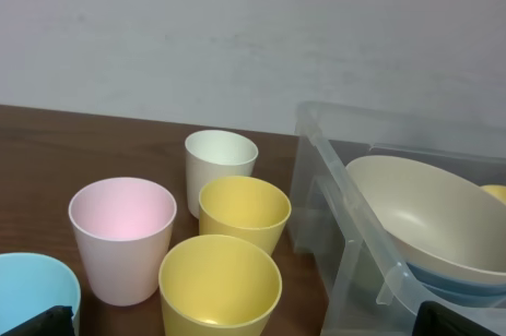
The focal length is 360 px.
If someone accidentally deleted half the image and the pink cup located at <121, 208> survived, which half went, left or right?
Right
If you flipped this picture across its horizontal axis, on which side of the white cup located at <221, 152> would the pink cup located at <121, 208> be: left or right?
Left
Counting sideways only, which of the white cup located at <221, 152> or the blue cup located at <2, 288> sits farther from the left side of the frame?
The white cup
